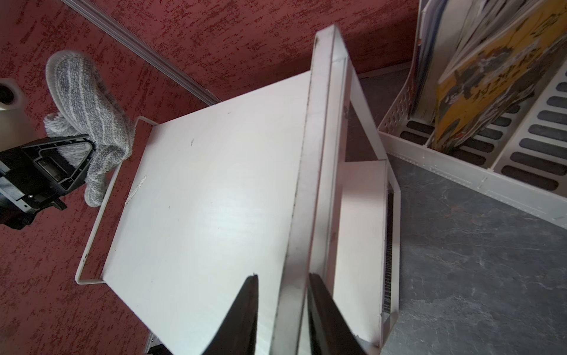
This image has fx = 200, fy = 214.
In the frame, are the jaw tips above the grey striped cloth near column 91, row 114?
No.
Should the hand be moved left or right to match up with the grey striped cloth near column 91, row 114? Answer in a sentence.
I'm going with left.
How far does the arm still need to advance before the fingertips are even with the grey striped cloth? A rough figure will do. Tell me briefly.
16 cm from the fingertips.
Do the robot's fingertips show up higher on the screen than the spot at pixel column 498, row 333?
Yes.
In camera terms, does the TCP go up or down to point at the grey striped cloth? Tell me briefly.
Up in the wrist-cam view.
